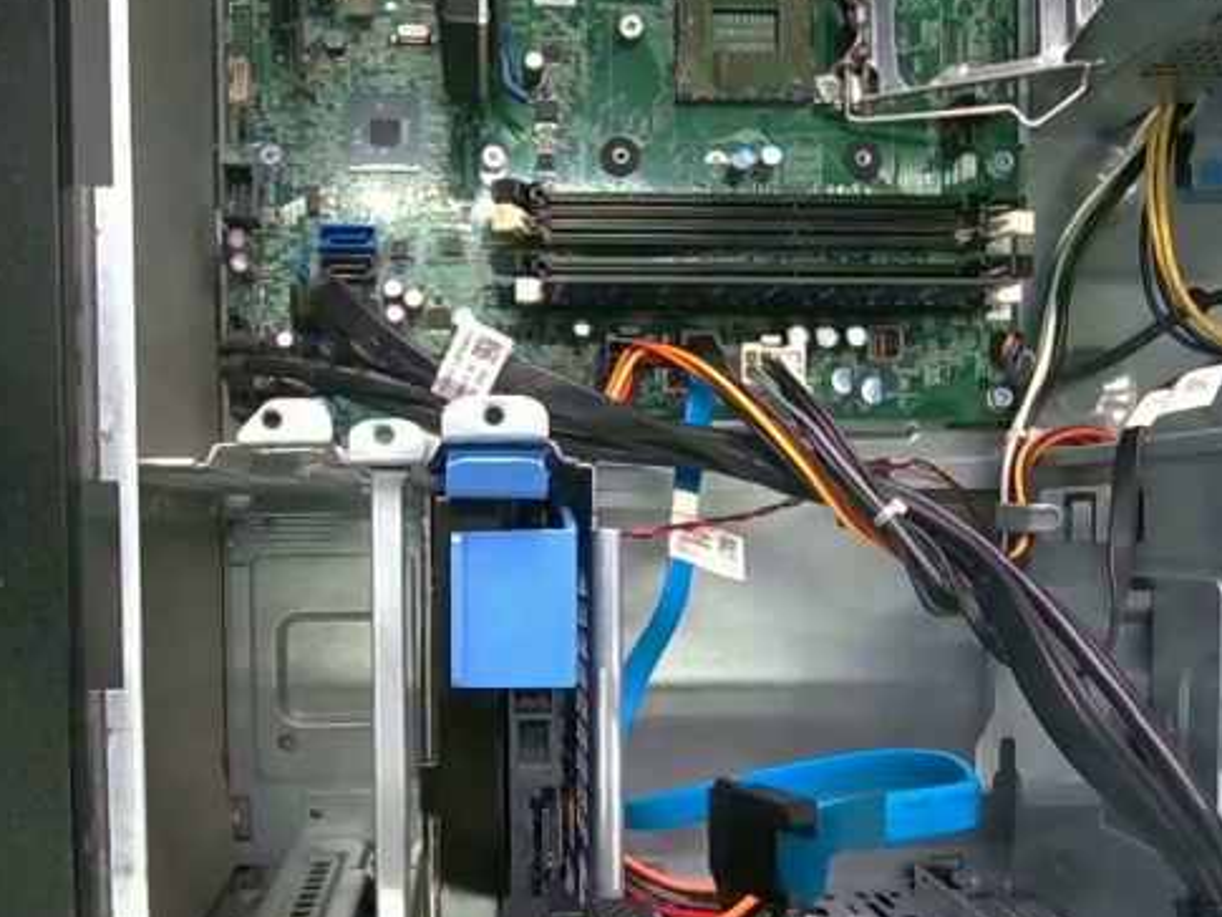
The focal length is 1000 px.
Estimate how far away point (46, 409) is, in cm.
14.5
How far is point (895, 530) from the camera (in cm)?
25.1
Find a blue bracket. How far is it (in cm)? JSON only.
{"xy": [878, 797], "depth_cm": 19.3}
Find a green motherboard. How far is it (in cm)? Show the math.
Location: (653, 66)
Edge pixels: (223, 159), (1021, 188)
Size in the image = sqrt((1021 - 223)^2 + (188 - 159)^2) = 799 px
Physical size ≈ 24.6 cm
Distance from the camera = focal length * physical size / size in the image = 1000 * 24.6 / 799 = 30.8 cm
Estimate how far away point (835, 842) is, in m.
0.192
